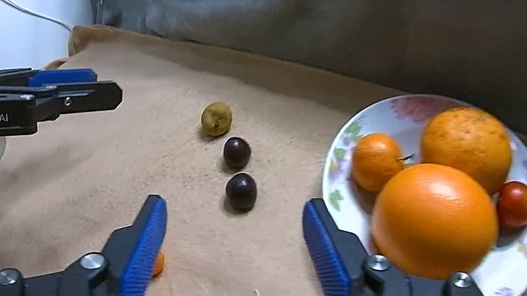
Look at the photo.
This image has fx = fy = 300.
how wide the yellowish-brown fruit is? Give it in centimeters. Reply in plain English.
About 2.7 cm, judging by the image.
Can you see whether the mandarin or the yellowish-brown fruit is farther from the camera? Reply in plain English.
I'd go with the yellowish-brown fruit.
